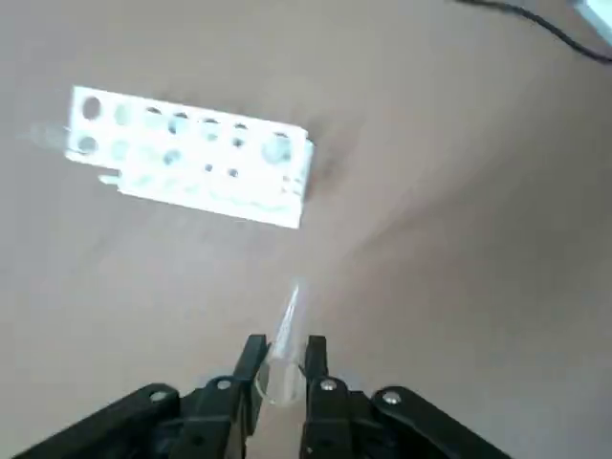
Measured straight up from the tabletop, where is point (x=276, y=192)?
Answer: It's 9.7 centimeters up.
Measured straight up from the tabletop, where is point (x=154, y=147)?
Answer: It's 10.0 centimeters up.
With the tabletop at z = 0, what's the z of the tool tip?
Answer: The drop is 28.5 centimeters.
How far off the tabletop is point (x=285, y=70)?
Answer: It's 0.0 centimeters up.
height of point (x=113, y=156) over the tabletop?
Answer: It's 10.0 centimeters up.
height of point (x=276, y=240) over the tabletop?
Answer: Its height is 0.0 centimeters.
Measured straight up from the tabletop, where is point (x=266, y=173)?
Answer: It's 9.8 centimeters up.
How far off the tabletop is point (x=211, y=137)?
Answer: It's 9.9 centimeters up.
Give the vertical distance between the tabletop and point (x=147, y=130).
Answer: It's 10.0 centimeters up.
